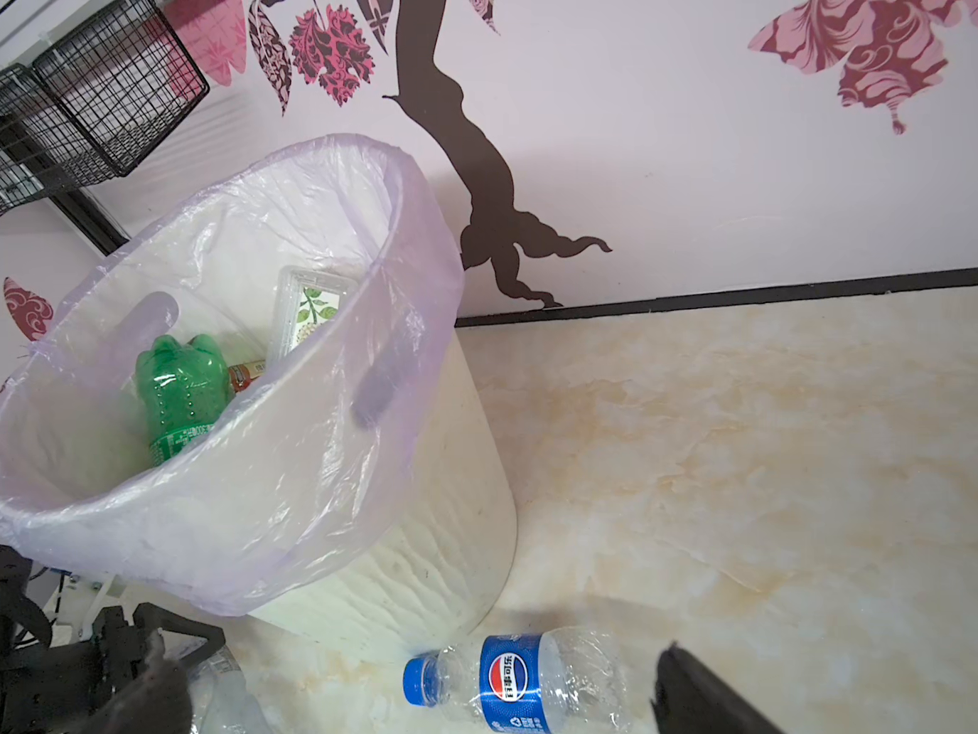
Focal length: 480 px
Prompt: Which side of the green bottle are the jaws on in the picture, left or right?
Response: Right

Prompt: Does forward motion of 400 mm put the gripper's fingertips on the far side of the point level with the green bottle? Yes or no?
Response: Yes

